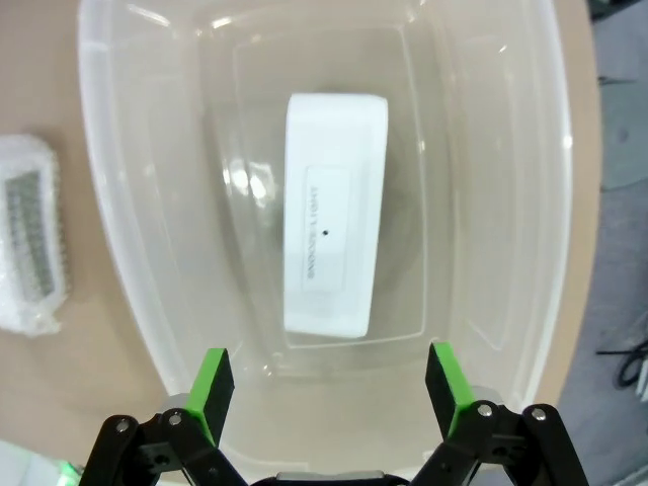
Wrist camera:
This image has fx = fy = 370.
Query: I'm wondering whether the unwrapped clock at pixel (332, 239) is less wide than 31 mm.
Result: no
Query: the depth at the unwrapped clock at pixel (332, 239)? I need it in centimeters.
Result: 18.4 cm
